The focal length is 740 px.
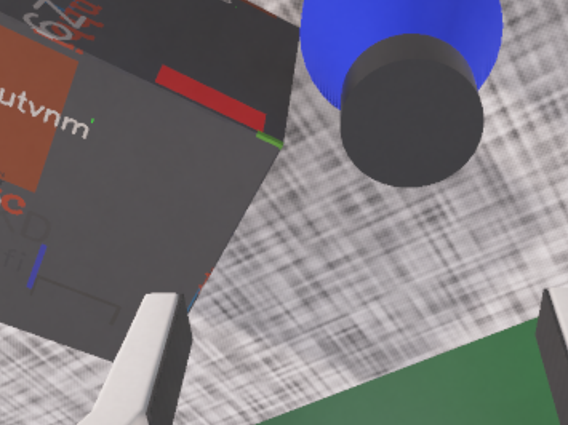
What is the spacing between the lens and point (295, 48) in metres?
0.29

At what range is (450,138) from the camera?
0.16 meters

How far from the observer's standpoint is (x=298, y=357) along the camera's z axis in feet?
1.38

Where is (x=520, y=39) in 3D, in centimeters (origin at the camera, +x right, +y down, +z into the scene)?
(9.7, -7.1, 30.4)

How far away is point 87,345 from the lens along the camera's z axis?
11.29 inches

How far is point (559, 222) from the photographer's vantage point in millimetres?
353

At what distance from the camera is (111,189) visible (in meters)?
0.24

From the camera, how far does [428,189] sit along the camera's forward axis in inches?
13.71

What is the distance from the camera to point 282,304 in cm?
39.7
